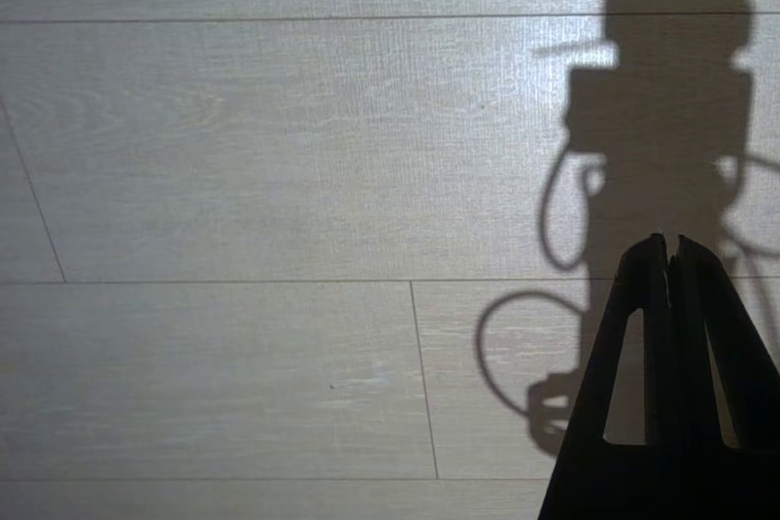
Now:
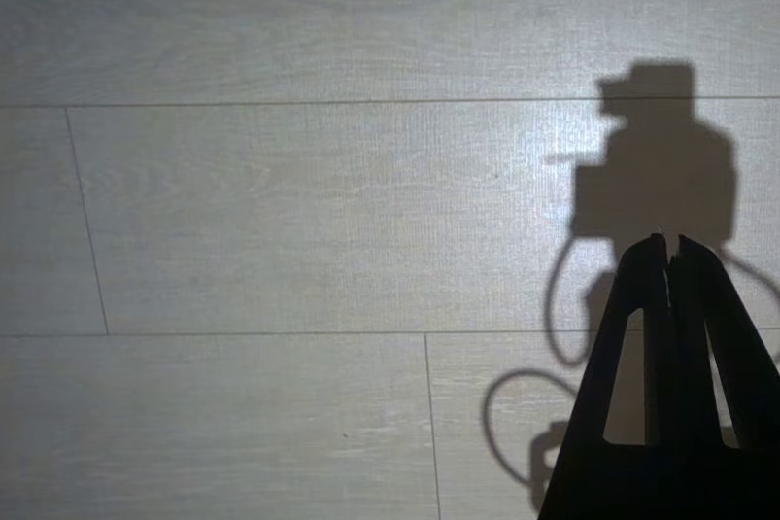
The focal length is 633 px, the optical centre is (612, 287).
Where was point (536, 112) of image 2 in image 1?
[526, 30]
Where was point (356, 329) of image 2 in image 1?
[335, 277]
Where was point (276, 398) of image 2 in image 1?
[255, 349]
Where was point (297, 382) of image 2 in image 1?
[276, 332]
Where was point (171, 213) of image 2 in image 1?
[116, 149]
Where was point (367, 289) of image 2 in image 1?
[344, 234]
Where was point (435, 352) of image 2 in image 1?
[422, 301]
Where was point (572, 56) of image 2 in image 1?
out of view
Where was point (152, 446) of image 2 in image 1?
[131, 397]
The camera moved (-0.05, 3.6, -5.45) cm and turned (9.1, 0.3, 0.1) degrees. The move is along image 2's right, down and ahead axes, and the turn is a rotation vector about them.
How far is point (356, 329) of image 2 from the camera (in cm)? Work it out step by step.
Match in image 1: (335, 277)
Lens distortion: small
Without the rotation = (335, 277) rotated by (-9.1, -0.3, -0.1) degrees = (328, 379)
Shift in y = 379 − 329 = 50 px
Pixels from centre = 379 − 287 = 92 px
Depth = (focal length × move down − pixels from centre × move ahead) / shift = (633 × 3.6 − 92 × (-5.45)) / 50 = (2278.8 − (-501.4)) / 50 = 2780.2 / 50 = 55.6 cm
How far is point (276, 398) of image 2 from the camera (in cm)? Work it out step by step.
Match in image 1: (255, 349)
Lens distortion: small
Without the rotation = (255, 349) rotated by (-9.1, -0.3, -0.1) degrees = (240, 454)
Shift in y = 454 − 398 = 56 px
Pixels from centre = 454 − 287 = 167 px
Depth = (focal length × move down − pixels from centre × move ahead) / shift = (633 × 3.6 − 167 × (-5.45)) / 56 = (2278.8 − (-910.15)) / 56 = 3188.95 / 56 = 56.9 cm
